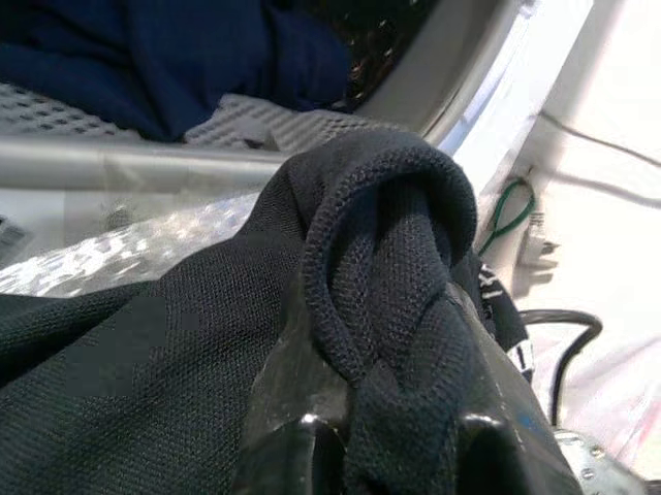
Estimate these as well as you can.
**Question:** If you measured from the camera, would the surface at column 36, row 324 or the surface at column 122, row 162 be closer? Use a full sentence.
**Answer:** Comparing the surface at column 36, row 324 and the surface at column 122, row 162, the smaller distance from the camera belongs to the surface at column 36, row 324.

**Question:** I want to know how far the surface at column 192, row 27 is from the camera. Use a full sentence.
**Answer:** From where the picture was taken, the surface at column 192, row 27 is about 21.7 centimeters away.

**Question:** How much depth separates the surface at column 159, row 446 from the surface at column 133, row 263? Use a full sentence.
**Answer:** The difference in camera distance, the surface at column 133, row 263 minus the surface at column 159, row 446, is 11.4 centimeters.

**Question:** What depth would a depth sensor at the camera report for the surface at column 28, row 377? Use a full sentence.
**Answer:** The surface at column 28, row 377 sits 8.1 centimeters from the camera.

